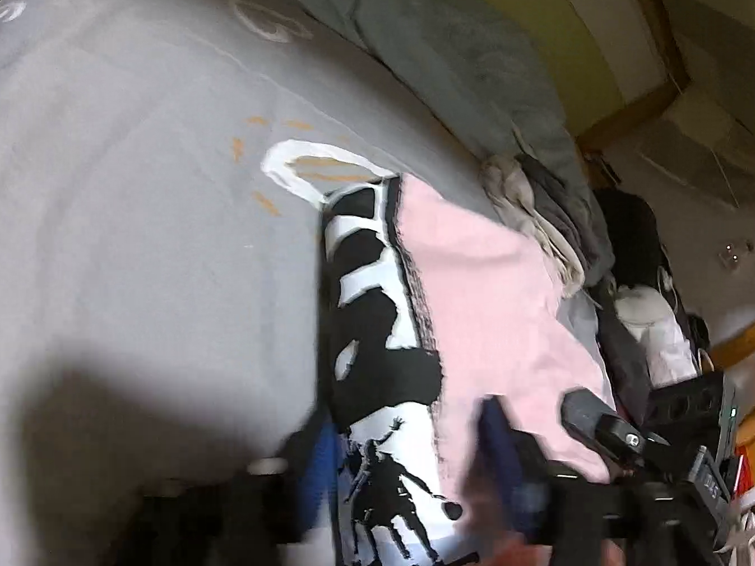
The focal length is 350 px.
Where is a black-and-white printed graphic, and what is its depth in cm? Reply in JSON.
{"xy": [395, 519], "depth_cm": 7.9}
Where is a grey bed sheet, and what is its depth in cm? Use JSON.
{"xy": [139, 274], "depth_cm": 7.7}
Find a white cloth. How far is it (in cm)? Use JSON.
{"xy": [507, 188], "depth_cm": 43.1}
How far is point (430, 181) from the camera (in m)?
0.29
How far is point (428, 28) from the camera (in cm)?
42.8
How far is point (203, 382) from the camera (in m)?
0.08
